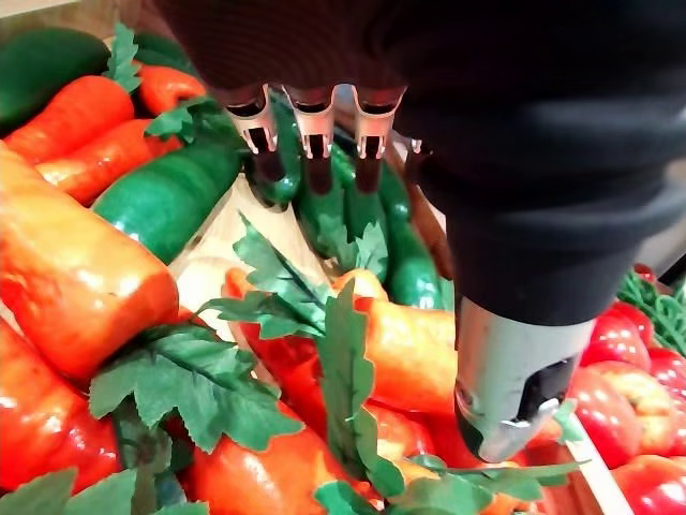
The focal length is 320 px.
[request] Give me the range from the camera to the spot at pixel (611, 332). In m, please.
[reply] 0.305 m or so.
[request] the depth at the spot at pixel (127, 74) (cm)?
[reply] About 30.1 cm.
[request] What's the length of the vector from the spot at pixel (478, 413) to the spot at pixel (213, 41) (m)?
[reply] Roughly 0.110 m.
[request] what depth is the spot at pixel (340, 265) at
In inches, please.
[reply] Maybe 11.4 in.
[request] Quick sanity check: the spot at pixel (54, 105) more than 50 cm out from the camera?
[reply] No
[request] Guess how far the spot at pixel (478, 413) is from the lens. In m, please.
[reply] 0.089 m or so.
